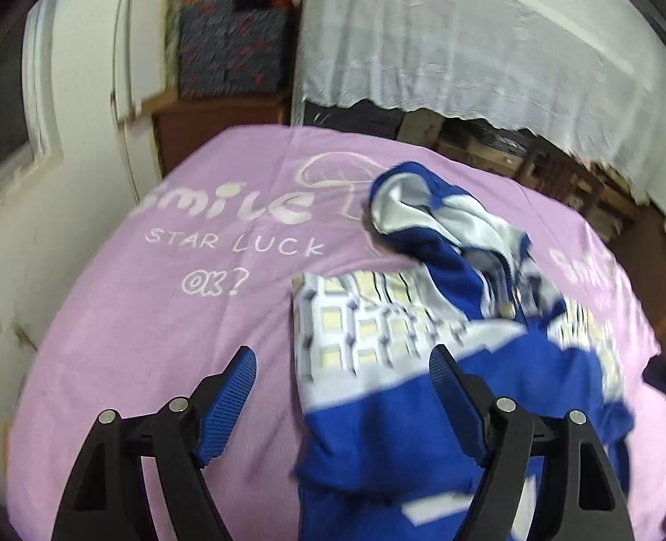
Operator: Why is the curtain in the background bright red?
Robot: The curtain in the background is actually white, not red.
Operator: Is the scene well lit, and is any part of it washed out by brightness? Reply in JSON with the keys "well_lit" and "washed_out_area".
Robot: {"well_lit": true, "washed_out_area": "the pale curtain at the top right"}
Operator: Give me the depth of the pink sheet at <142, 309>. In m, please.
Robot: Roughly 0.187 m from the viewpoint.
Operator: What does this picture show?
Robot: A two-fingered black gripper with blue pads is held over a blue and white garment lying on a pink-purple cloth with white lettering, in a room with a pale curtain.
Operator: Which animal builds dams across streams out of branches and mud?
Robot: The beaver
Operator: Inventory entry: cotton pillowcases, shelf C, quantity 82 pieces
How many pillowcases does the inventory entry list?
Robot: The entry lists 82 pieces.
